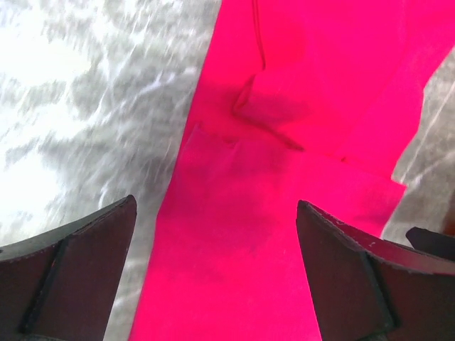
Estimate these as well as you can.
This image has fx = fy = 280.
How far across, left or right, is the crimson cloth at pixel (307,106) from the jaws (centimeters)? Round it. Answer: right 7
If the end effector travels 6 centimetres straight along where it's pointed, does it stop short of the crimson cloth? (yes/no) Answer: yes
